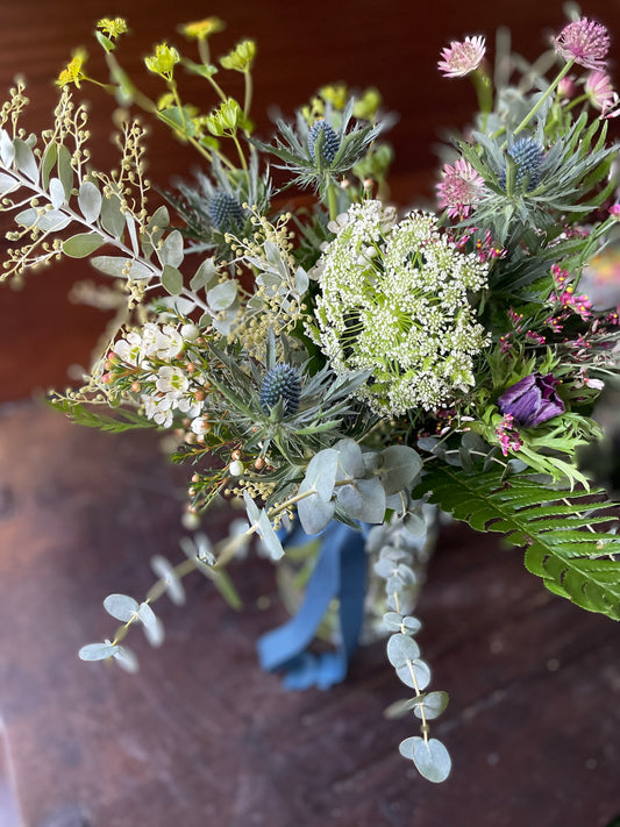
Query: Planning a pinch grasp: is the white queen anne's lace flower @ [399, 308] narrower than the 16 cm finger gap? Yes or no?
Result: Yes
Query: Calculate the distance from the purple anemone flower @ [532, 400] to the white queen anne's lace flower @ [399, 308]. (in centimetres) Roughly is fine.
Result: About 8 cm
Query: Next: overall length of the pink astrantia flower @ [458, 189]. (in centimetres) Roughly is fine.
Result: About 3 cm
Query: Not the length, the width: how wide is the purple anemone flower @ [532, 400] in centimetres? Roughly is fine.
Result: About 3 cm
